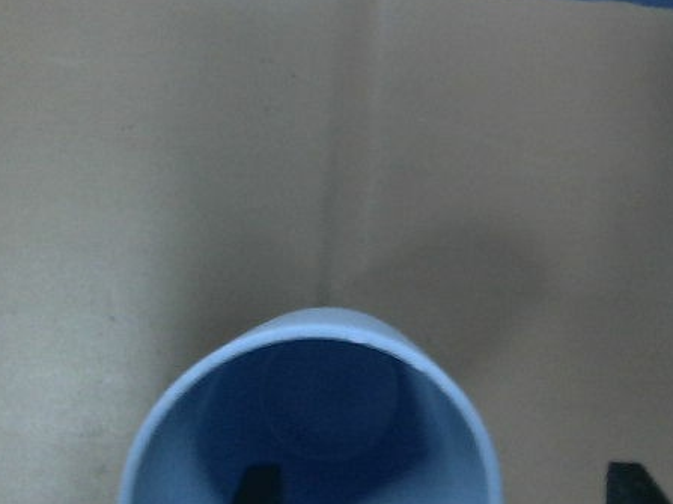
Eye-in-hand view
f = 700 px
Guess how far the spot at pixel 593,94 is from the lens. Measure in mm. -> It's about 237 mm away.
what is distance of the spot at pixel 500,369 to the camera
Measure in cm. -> 24.4 cm from the camera.
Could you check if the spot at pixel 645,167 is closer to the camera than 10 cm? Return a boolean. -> False
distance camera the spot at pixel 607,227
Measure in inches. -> Depth: 9.4 in.
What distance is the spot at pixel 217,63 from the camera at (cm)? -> Approximately 24.2 cm.
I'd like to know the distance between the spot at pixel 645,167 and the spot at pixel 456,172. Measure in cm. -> It comes to 6.7 cm.
